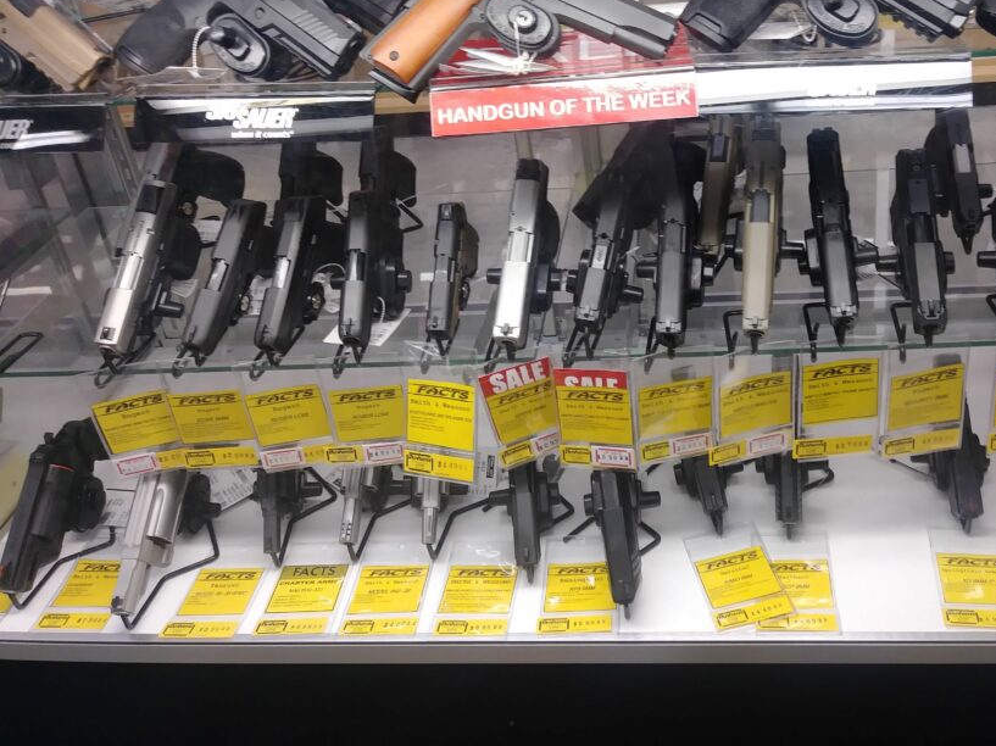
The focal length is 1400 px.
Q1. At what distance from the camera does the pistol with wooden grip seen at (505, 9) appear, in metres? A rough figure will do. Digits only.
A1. 0.95

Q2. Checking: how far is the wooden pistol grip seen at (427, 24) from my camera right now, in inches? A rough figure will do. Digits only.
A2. 37

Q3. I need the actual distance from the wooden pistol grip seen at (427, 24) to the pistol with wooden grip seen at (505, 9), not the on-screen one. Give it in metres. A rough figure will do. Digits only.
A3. 0.05

